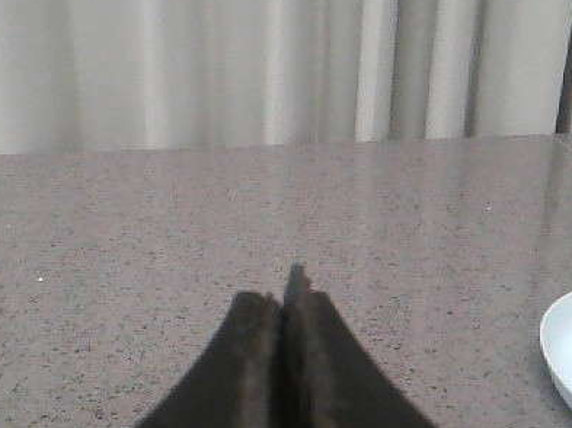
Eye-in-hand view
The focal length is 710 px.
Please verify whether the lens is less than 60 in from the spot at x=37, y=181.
Yep
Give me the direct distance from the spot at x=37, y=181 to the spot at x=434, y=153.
It's about 15.9 in.
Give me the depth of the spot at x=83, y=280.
Roughly 20.0 in.
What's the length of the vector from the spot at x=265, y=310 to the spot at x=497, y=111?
Roughly 30.8 in in a straight line.
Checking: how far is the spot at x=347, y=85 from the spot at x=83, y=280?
Approximately 15.8 in.
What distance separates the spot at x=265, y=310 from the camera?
The depth is 4.4 in.
